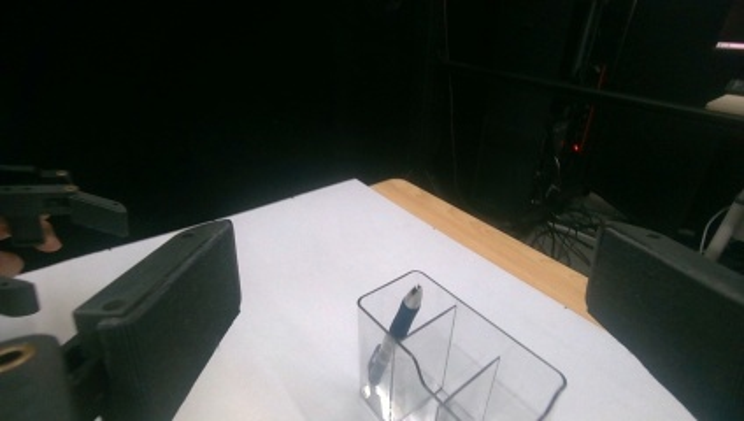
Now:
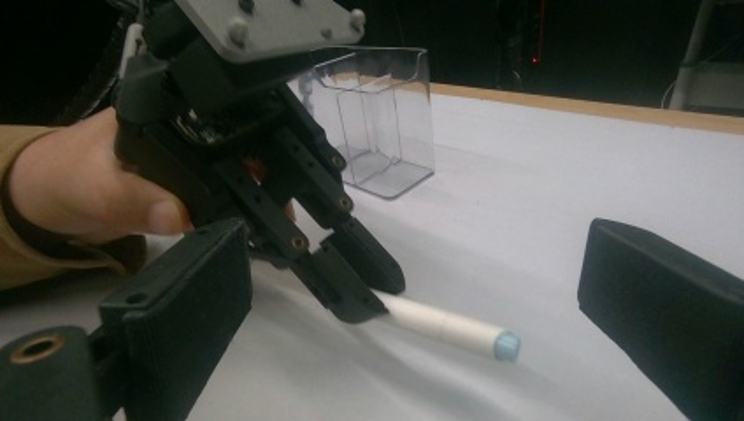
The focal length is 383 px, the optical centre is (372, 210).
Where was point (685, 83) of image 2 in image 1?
[736, 218]
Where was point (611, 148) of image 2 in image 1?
out of view
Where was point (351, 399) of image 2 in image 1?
out of view
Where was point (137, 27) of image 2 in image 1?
moved
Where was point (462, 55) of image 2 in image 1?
[507, 137]
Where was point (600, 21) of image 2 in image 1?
[654, 131]
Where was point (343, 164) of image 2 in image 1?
moved
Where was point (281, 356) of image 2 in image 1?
out of view
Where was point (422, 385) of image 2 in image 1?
out of view
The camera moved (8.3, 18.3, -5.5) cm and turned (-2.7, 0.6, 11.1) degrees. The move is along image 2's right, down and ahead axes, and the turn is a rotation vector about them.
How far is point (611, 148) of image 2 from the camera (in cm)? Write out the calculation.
In image 1: out of view, so can't triangulate
Depth by eye ≈ 32.2 cm
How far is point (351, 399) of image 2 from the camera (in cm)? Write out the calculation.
In image 1: out of view, so can't triangulate
Depth by eye ≈ 16.6 cm
